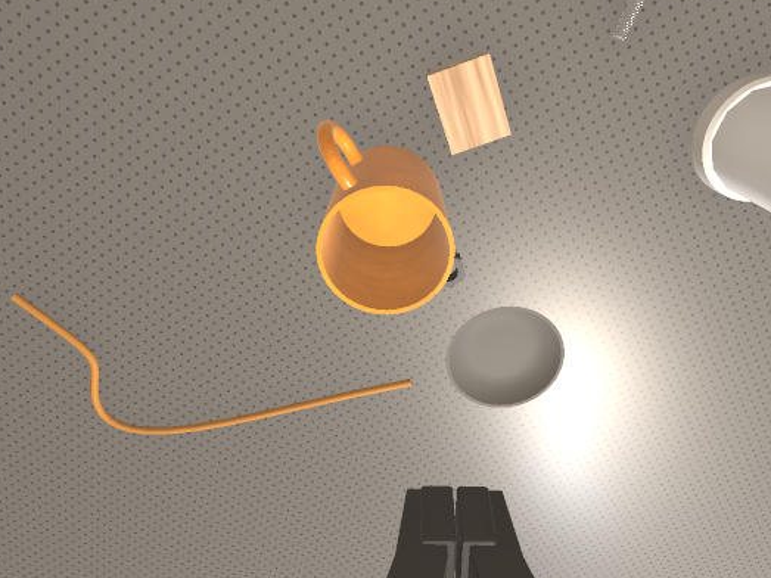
(1) Are the gripper fingertips closer than 42 centimetres to the mug?
Solution: yes
(2) Give the horizontal offset in the image from the fingertips to the block. (Unit: cm) Tell me briefly.
Solution: About 2.3 centimetres to the right, I think.
(3) Which way must you shift to be aligned with the bowl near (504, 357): left or right? Answer in a sentence.
Solution: Pretty sure it's right.
(4) fingertips to pixel (594, 61) under 84 centimetres?
Solution: yes
(5) What do the fingertips have to move, sideways, up/down and forward/back, to reach pixel (535, 162)? (Unit: cm) Reply in plain English.
Solution: To get to pixel (535, 162): 7.7 centimetres to the right, 3.6 centimetres up and 31.7 centimetres forward.
